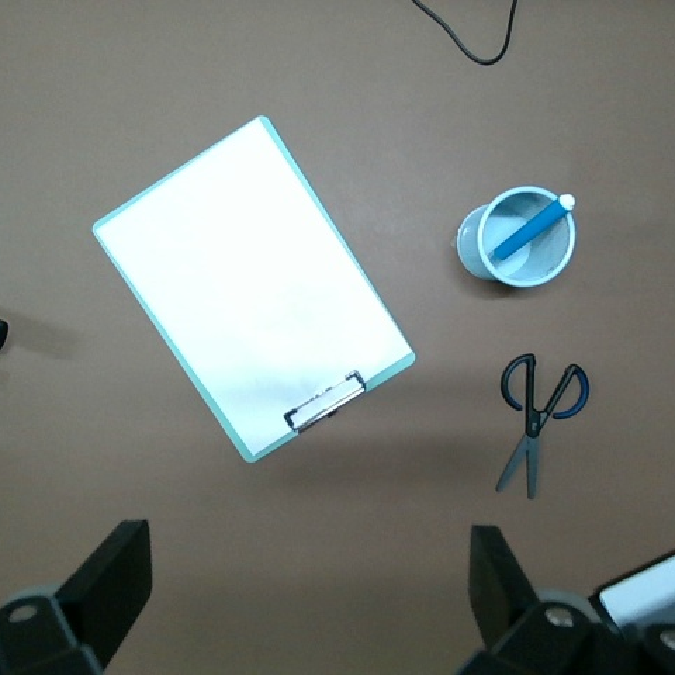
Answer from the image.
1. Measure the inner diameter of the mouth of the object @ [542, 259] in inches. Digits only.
3.2
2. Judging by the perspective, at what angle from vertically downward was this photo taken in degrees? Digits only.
5
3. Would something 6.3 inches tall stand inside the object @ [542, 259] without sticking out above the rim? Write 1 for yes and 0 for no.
0
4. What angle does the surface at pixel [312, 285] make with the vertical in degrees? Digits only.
90
